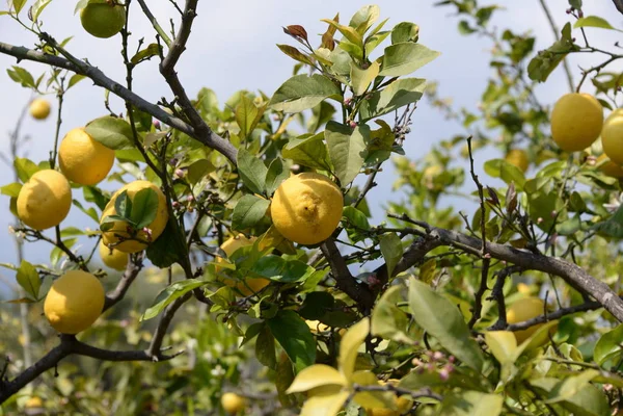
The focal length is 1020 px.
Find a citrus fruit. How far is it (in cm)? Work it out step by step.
Location: (306, 208)
Opposite edges: (277, 230), (336, 185)
Apparent span = sqrt((336 - 277)^2 + (230 - 185)^2) = 74 px
Real span ≈ 7.0 cm
Depth = focal length * real span / apparent span = 1020 * 7.0 / 74 = 96.5 cm
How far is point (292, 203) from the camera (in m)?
0.96
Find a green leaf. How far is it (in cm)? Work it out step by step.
Location: (443, 323)
Opposite edges: (409, 280), (481, 368)
Apparent span = sqrt((481 - 409)^2 + (368 - 280)^2) = 114 px
Real span ≈ 9.2 cm
Depth = focal length * real span / apparent span = 1020 * 9.2 / 114 = 82.3 cm
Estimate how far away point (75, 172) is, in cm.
122.6
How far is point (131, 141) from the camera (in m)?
1.17
